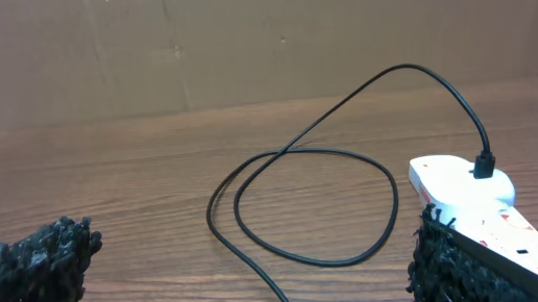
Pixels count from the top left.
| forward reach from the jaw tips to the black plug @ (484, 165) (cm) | 16.7 |
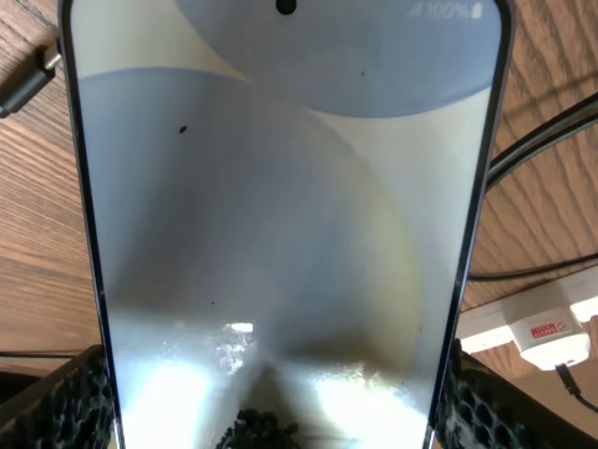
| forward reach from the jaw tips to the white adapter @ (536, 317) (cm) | 18.8 |
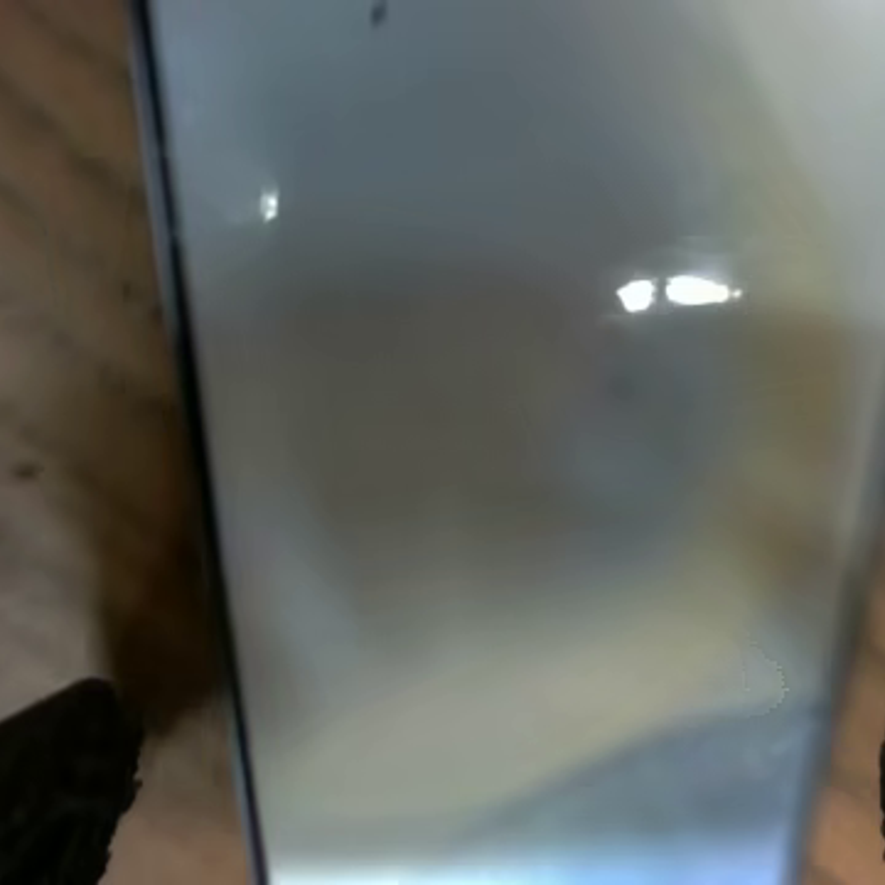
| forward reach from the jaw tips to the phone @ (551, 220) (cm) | 1.8 |
